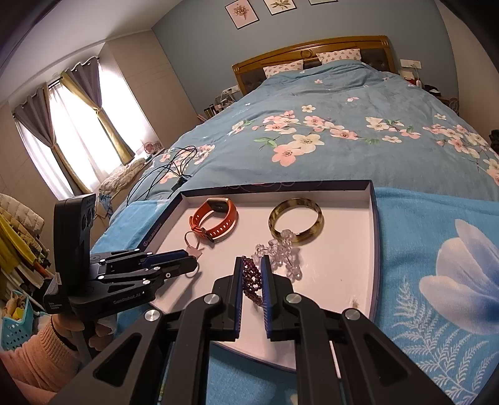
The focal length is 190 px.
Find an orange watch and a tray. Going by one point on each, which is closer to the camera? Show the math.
Orange watch: pixel (215, 204), depth ≈ 26.9 cm
Tray: pixel (340, 263), depth ≈ 15.8 cm
Comparison: 15.8 < 26.9
Closer: tray
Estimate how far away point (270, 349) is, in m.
0.13
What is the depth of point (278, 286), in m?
0.09
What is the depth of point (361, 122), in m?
0.54
